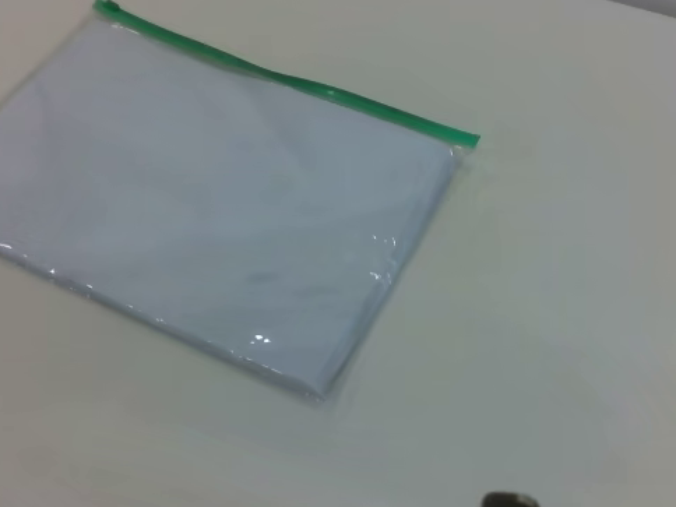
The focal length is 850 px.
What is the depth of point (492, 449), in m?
0.498
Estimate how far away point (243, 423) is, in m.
0.495
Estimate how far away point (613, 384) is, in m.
0.526
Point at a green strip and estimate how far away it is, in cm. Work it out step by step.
Pixel: (349, 99)
Edge pixels: (94, 6), (476, 146)
Apparent span = √((476 - 94)² + (146 - 6)²) = 407 px
Real span ≈ 31.6 cm
Depth = focal length × real span / apparent span = 850 × 31.6 / 407 = 66.0 cm
